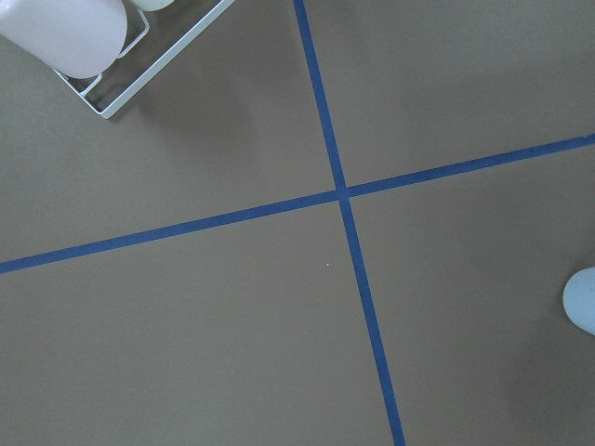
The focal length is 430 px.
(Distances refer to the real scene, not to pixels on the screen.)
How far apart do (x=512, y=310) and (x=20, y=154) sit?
0.49 m

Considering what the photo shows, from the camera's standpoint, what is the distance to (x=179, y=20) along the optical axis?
1.377 ft

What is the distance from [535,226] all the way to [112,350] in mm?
409

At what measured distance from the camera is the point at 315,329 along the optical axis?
1.306 ft

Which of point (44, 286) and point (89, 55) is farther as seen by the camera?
point (44, 286)

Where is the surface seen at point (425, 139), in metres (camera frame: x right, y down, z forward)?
(0.120, -0.081, 0.408)

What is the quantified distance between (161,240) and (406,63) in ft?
0.94

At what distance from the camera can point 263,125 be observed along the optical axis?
412mm

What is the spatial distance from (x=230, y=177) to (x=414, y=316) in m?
0.21

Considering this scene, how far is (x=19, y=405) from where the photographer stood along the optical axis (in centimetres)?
39.9

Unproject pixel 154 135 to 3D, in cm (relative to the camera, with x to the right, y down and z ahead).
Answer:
(-13.7, -8.6, 41.4)

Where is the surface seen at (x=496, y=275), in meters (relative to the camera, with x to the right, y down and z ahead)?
(0.183, 0.046, 0.398)

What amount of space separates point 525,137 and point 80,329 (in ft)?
1.49

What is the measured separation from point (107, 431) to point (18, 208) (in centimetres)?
22.6

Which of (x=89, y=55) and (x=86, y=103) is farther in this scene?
(x=86, y=103)

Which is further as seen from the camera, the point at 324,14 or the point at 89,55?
the point at 324,14

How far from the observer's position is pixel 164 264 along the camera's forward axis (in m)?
0.41

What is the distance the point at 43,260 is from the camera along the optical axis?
1.338 ft

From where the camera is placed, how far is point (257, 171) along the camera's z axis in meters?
0.41

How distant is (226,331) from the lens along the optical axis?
40.0 cm

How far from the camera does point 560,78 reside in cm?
40.9
